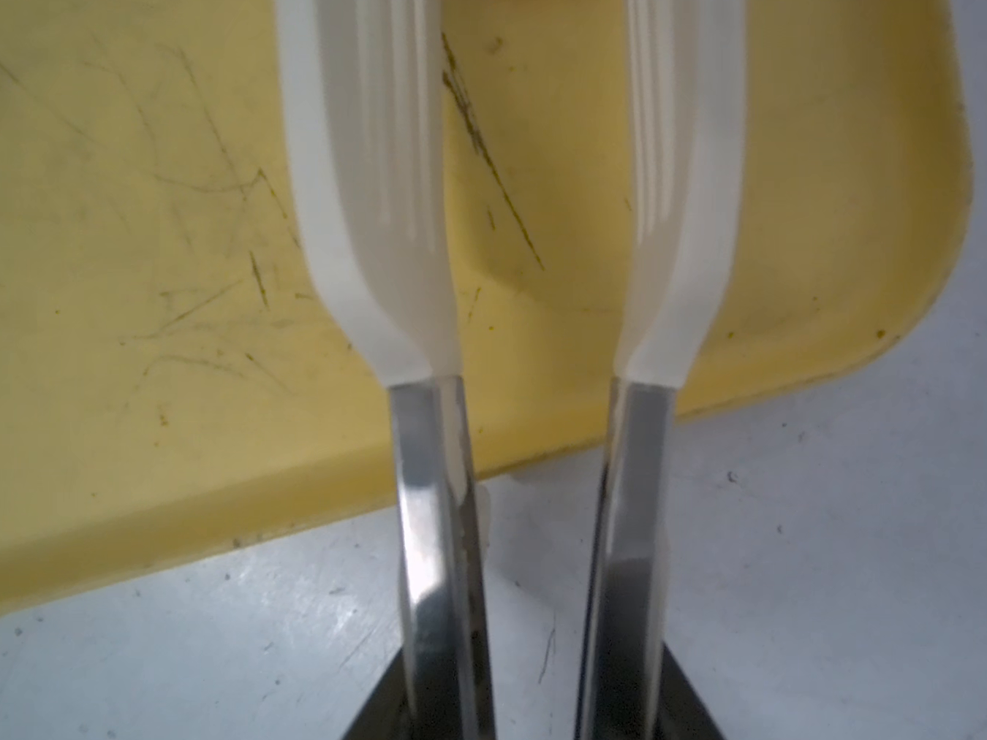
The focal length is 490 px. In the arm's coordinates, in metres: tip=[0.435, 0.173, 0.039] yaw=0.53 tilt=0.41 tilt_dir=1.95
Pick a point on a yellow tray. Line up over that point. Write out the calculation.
Yellow tray: pixel (120, 407)
Going straight down, the gripper lands at: (530, 596)
Offset right in the image ≈ -0.089 m
Offset up in the image ≈ 0.042 m
Image right, in the arm's axes = (cos(yaw), sin(yaw)) = (cos(0.53), sin(0.53)) = (0.863, 0.506)
Image up, in the arm's axes = (-sin(yaw), cos(yaw)) = (-0.506, 0.863)
Move = offset right × image right + offset up × image up = -0.089 × (0.863, 0.506) + 0.042 × (-0.506, 0.863) = (-0.098, -0.009) m
Target = tip + move = (0.435, 0.173) + (-0.098, -0.009) = (0.337, 0.164) m
Length of the move = √((-0.098)² + (-0.009)²) = 0.098 m
Lined up to begin with (within 0.02 m)? 0.098 ≥ 0.02, so no
